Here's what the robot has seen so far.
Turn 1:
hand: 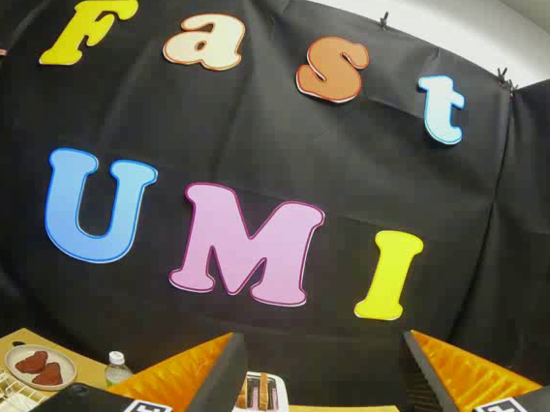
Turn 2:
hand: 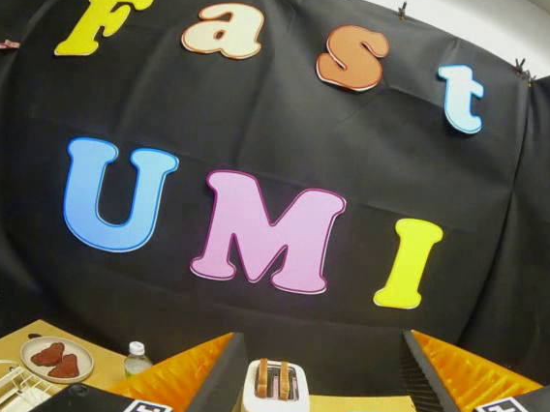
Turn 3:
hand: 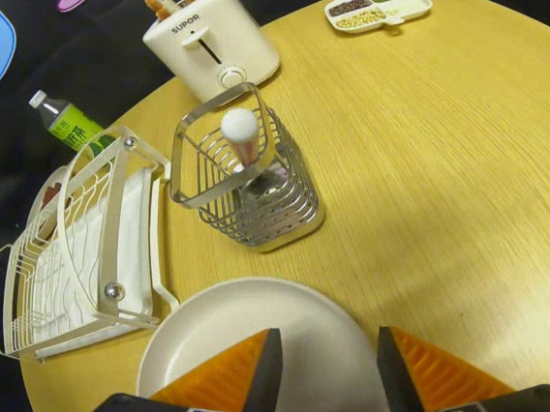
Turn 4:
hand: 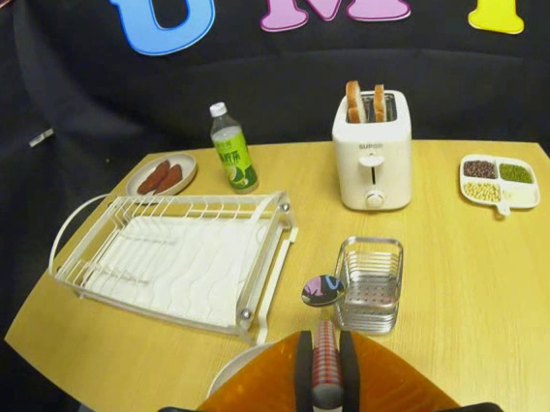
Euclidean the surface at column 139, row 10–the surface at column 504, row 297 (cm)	104.3
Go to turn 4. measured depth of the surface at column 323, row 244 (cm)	48.9
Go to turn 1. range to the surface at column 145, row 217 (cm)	73.4
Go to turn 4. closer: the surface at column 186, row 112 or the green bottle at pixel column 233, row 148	green bottle at pixel column 233, row 148
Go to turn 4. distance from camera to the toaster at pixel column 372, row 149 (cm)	43.8
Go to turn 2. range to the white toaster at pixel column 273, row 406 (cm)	44.3
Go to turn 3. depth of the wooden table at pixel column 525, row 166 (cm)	17.0
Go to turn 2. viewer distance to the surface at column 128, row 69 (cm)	73.1
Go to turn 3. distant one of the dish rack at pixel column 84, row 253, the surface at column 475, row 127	dish rack at pixel column 84, row 253
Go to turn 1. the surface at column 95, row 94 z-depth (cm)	72.0
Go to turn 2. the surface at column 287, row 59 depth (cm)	76.3
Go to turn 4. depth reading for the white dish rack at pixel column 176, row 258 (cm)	53.6
